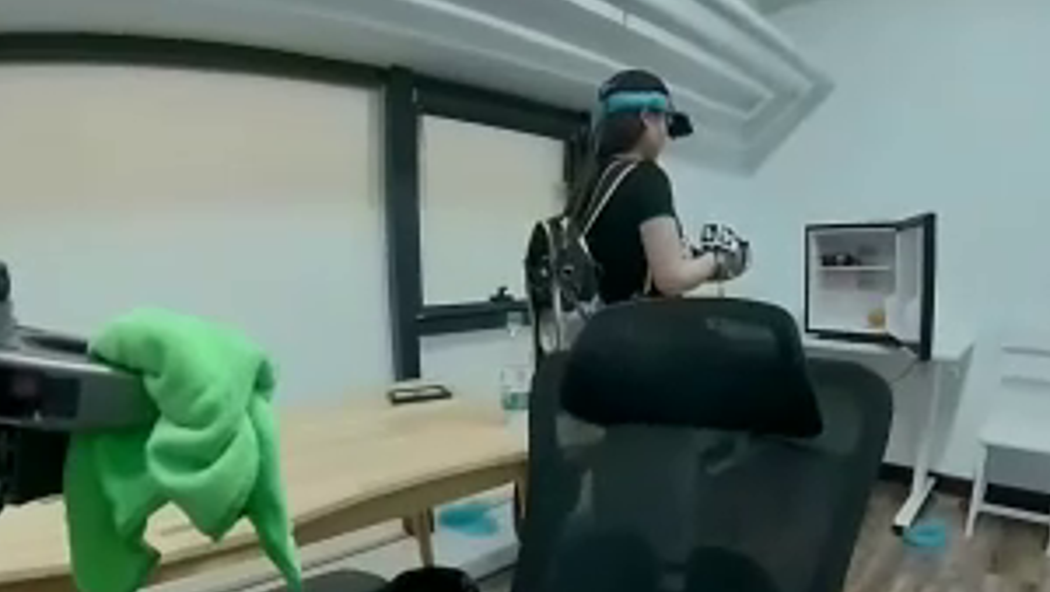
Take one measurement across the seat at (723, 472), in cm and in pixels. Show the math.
Real size ≈ 48.0 cm
Opposite edges: (529, 446), (869, 493)
Size in pixels = √((869 − 529)² + (493 − 446)²) = 343 px
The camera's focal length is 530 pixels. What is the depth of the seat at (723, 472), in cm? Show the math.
Depth = focal length × real size / size in pixels = 530 × 48.0 / 343 = 74.2 cm
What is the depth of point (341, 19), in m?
1.295
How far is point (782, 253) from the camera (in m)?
2.749
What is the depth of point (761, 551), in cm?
62.7
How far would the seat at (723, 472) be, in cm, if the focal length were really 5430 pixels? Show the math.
Depth = focal length × real size / size in pixels = 5430 × 48.0 / 343 = 759.9 cm
